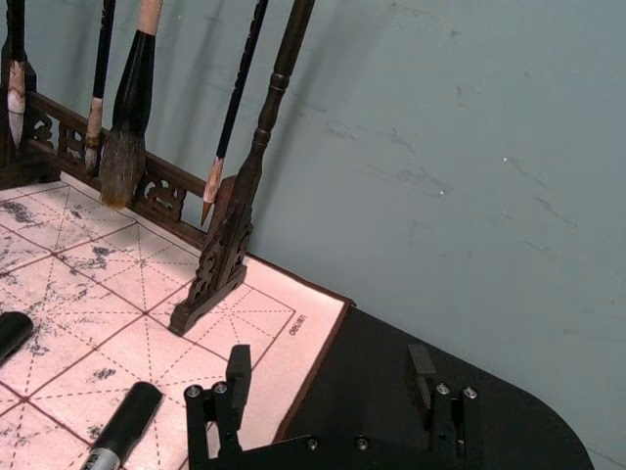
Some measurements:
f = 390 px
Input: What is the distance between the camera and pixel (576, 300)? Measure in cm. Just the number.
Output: 37.0
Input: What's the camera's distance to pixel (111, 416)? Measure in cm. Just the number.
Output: 22.1
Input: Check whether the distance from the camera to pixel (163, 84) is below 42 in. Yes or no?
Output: yes
